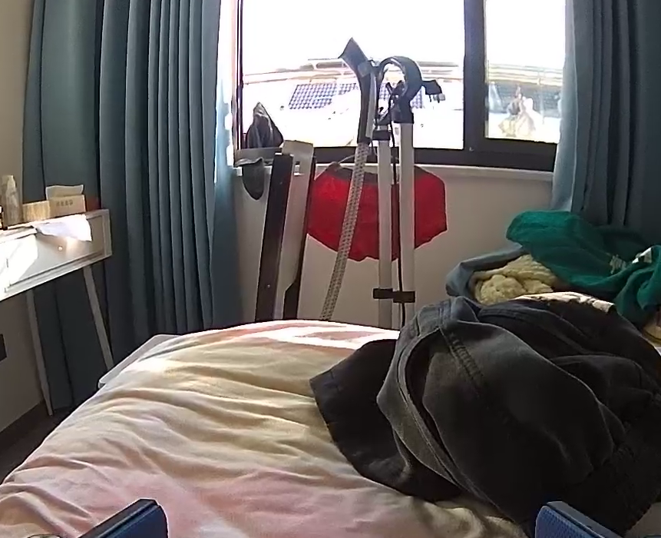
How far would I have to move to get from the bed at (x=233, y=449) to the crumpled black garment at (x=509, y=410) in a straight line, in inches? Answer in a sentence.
The 3D distance between the bed at (x=233, y=449) and the crumpled black garment at (x=509, y=410) comes to 10 in.

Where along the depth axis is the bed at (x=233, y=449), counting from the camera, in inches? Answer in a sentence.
Measured from the camera, the bed at (x=233, y=449) is 20 in away.

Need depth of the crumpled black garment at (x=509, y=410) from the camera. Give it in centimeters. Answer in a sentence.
From the lens, the crumpled black garment at (x=509, y=410) is about 37 cm away.

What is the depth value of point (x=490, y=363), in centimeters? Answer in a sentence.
The z-distance from the camera to point (x=490, y=363) is 40 cm.

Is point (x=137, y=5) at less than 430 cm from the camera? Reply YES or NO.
YES.

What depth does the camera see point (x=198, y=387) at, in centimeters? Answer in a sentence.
Point (x=198, y=387) is at a depth of 62 cm.

